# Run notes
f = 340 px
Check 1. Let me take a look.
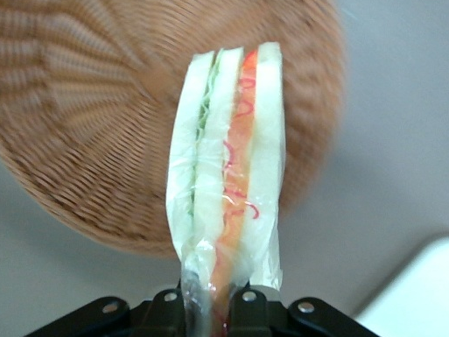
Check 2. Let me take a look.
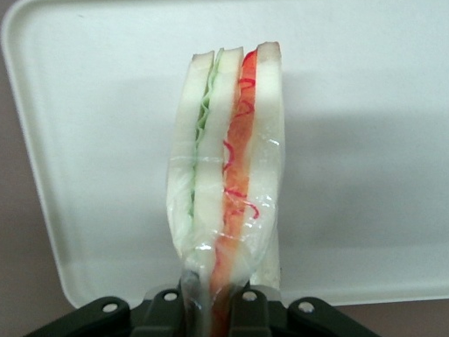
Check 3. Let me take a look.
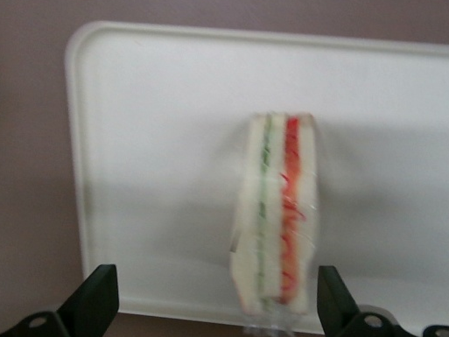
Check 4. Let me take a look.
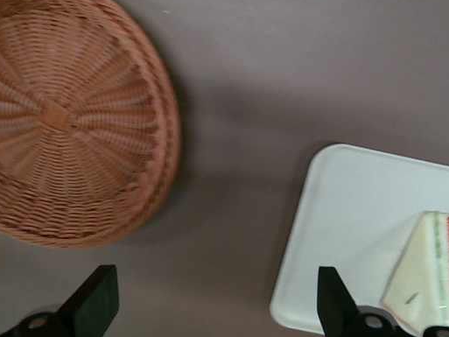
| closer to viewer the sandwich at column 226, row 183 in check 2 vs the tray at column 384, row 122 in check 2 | the sandwich |
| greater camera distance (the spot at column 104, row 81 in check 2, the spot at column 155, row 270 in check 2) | the spot at column 155, row 270 in check 2 |
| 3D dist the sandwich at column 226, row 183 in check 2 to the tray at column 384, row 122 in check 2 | 180 millimetres |
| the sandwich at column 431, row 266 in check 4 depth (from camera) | 355 millimetres |
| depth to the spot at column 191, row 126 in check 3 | 280 millimetres |
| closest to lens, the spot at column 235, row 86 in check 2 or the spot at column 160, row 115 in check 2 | the spot at column 235, row 86 in check 2 |
